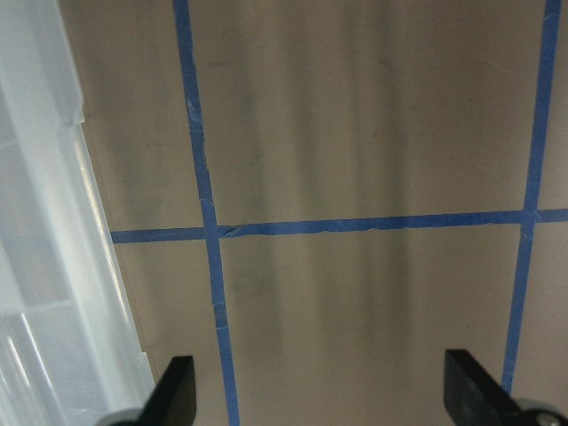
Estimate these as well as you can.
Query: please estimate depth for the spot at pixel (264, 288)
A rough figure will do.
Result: 33 centimeters.
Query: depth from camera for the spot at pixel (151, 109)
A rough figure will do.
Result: Its depth is about 29 centimeters.
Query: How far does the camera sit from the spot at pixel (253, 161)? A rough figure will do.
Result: Roughly 30 centimeters.
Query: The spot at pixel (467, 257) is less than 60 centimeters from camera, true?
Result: yes
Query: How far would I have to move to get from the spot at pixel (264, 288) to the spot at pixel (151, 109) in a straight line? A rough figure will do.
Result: approx 16 centimeters
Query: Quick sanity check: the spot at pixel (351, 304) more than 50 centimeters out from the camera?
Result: no
